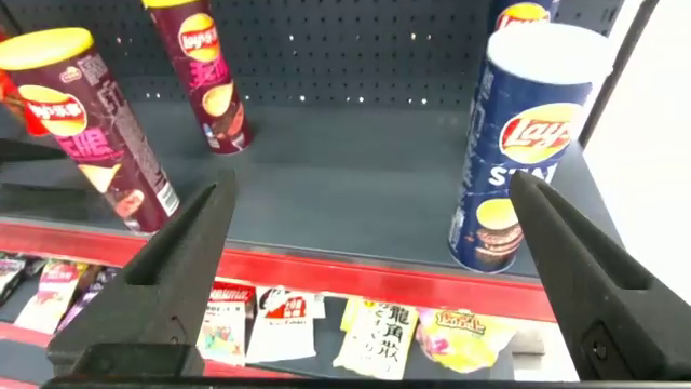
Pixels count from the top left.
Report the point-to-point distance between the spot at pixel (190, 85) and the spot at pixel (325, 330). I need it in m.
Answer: 0.517
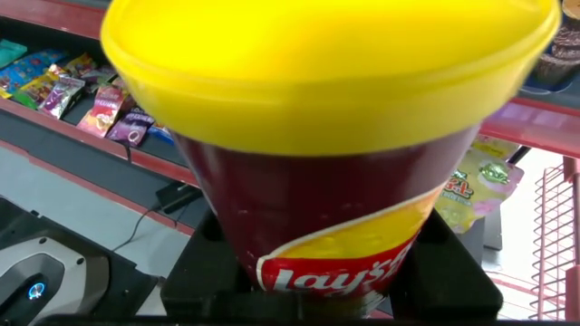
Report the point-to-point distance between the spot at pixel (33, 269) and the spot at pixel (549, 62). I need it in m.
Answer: 0.543
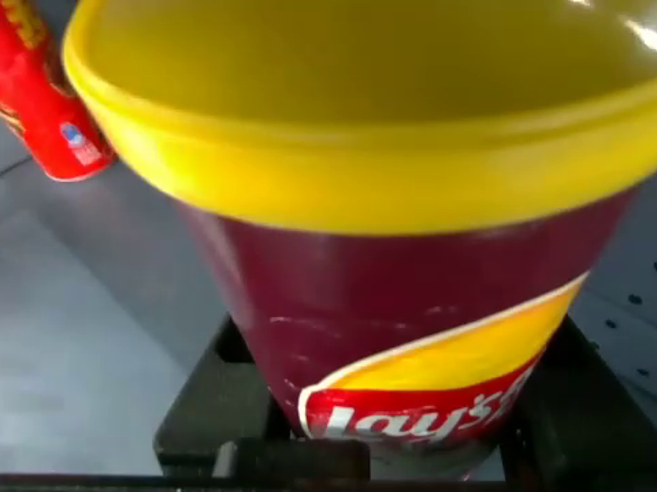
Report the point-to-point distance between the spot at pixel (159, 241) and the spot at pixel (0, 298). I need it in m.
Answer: 0.108
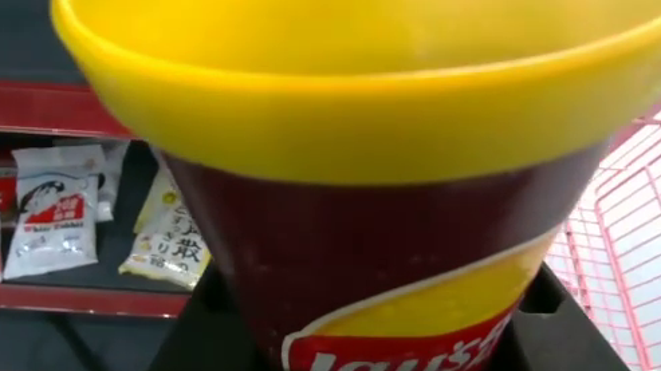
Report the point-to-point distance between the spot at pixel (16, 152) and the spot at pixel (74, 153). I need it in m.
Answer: 0.092
